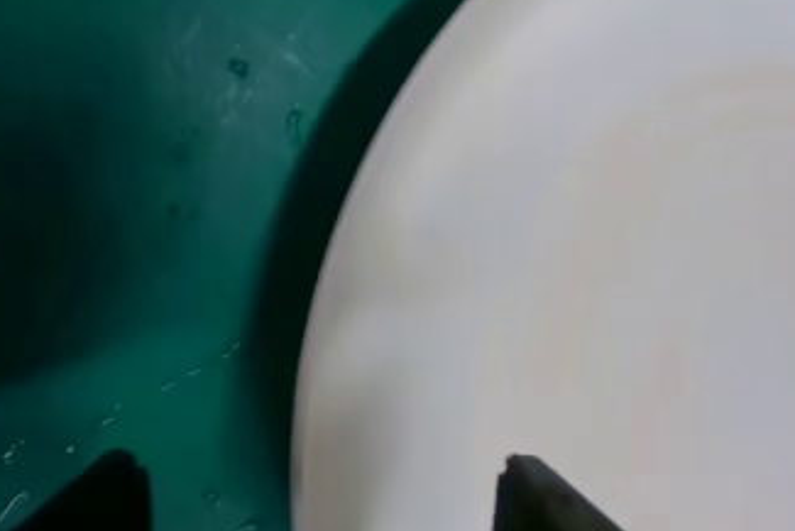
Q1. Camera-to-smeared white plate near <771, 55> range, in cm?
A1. 14.5 cm.

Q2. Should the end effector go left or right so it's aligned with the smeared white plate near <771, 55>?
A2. Right.

